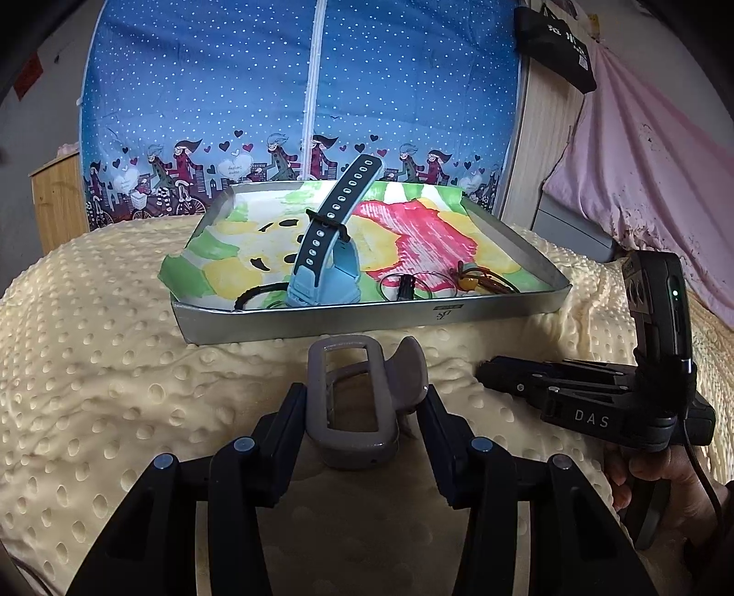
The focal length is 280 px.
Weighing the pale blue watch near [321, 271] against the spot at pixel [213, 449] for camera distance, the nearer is the spot at pixel [213, 449].
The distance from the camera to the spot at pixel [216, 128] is 56.0 cm.
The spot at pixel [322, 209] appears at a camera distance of 15.0 cm.
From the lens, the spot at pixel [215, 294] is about 18.8 cm away.
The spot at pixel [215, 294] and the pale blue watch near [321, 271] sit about 9.0 cm from each other.
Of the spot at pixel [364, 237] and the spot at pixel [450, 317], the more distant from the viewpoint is the spot at pixel [364, 237].
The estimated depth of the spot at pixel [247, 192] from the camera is 32.4 cm.
